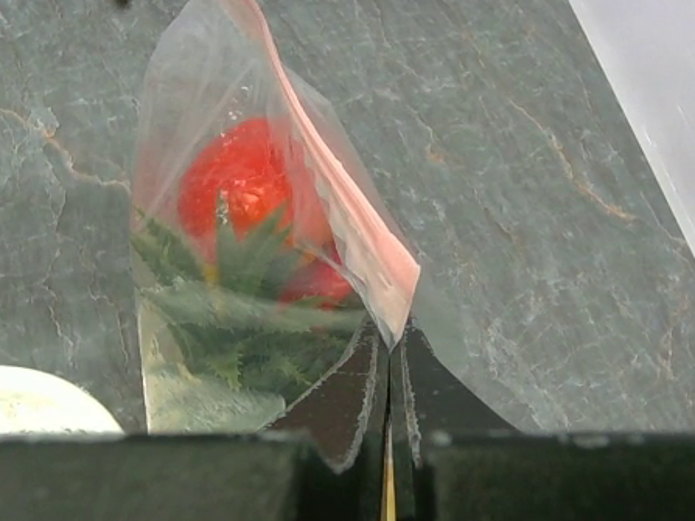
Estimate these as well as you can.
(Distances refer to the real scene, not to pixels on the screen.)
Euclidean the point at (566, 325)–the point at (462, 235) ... 12 centimeters
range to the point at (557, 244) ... 56 centimeters
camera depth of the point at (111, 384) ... 40 centimeters
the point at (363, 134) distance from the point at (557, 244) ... 21 centimeters
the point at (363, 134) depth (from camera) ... 55 centimeters
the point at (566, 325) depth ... 52 centimeters
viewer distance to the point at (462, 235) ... 53 centimeters
